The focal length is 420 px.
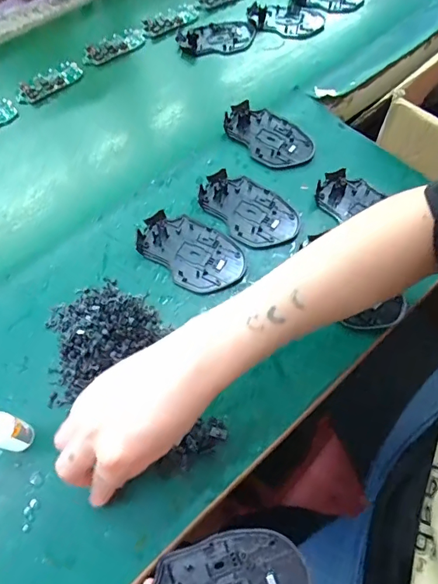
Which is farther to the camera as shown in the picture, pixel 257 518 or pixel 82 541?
pixel 257 518

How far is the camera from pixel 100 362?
0.373 m

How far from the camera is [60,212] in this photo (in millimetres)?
476

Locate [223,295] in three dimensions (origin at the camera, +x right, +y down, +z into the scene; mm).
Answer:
(5, 3, 419)

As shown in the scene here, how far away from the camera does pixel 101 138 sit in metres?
0.533

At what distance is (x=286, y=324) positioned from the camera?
297mm

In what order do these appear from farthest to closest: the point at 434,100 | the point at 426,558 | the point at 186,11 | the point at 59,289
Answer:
the point at 186,11 > the point at 434,100 > the point at 59,289 > the point at 426,558

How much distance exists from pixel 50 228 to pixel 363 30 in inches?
22.51

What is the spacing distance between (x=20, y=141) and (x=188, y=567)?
0.513 meters

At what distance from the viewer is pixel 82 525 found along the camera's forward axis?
1.073ft

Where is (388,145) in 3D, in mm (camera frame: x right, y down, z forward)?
(202, -175, 500)

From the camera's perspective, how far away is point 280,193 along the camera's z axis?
18.67 inches

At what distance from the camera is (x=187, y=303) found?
1.351 feet

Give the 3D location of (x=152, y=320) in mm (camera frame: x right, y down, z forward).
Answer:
(-64, 27, 403)

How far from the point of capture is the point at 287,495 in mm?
583

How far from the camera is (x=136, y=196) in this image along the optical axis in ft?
1.539

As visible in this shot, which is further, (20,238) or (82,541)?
(20,238)

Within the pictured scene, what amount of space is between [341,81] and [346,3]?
0.108 metres

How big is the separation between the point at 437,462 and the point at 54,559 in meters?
0.317

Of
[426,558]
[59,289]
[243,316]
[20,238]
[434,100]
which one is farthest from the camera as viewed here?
[434,100]

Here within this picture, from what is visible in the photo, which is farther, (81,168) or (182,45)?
(182,45)

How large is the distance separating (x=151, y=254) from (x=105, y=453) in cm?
22.1

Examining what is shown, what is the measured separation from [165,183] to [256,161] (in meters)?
0.111
